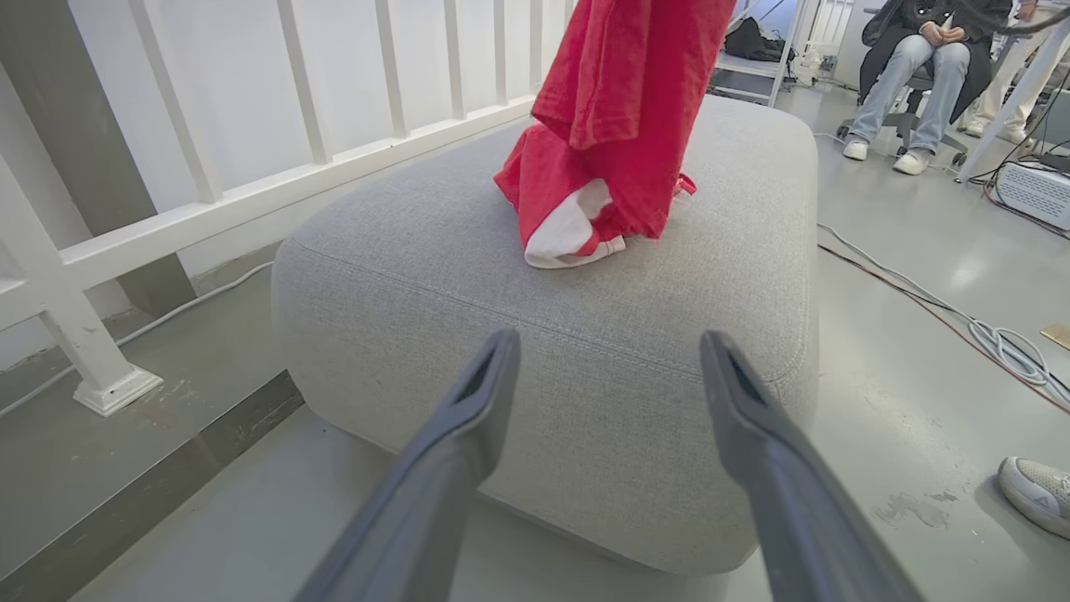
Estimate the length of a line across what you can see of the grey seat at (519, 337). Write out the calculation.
Real size ≈ 51.4 cm
Opposite edges: (277, 340), (818, 334)
Size in the image = √((818 - 277)² + (340 - 334)²) = 541 px
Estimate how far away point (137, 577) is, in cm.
44.3
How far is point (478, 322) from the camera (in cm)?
36.2
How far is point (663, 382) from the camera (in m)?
0.332
